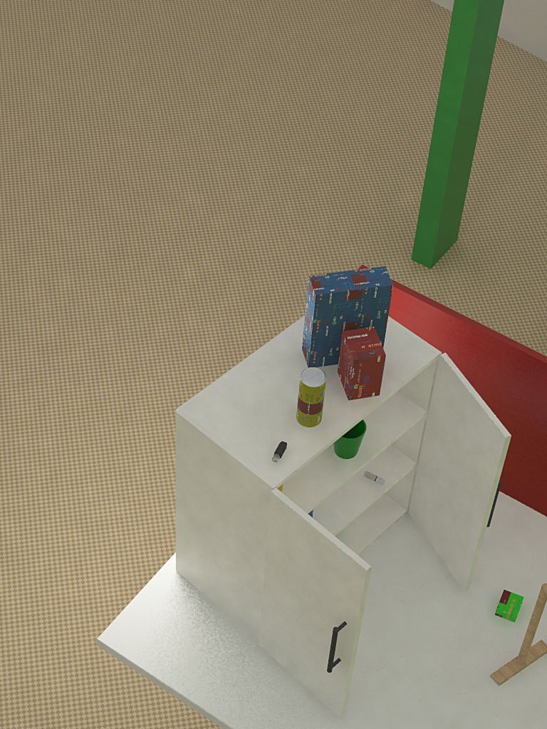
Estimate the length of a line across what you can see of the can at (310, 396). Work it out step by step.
Real size ≈ 5.0 cm
Endpoints: (298, 396), (323, 398)
Size in pixels = √((323 − 298)² + (398 − 396)²) = 25 px
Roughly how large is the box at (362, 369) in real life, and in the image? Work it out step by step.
Real size ≈ 14.8 cm
Endpoints: (356, 329), (366, 396)
Size in pixels = √((366 − 356)² + (396 − 329)²) = 68 px
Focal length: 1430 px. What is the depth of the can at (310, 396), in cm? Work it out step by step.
Distance from the camera = focal length × real size / size in pixels = 1430 × 5.0 / 25 = 286.0 cm
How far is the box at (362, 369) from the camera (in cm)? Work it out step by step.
Distance from the camera = focal length × real size / size in pixels = 1430 × 14.8 / 68 = 311.2 cm
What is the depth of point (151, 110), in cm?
559.0
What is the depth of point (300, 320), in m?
3.147
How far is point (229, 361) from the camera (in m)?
4.716
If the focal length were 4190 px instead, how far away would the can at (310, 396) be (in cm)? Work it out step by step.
Distance from the camera = focal length × real size / size in pixels = 4190 × 5.0 / 25 = 838.0 cm
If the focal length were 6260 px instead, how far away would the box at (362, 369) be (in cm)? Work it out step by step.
Distance from the camera = focal length × real size / size in pixels = 6260 × 14.8 / 68 = 1362.5 cm
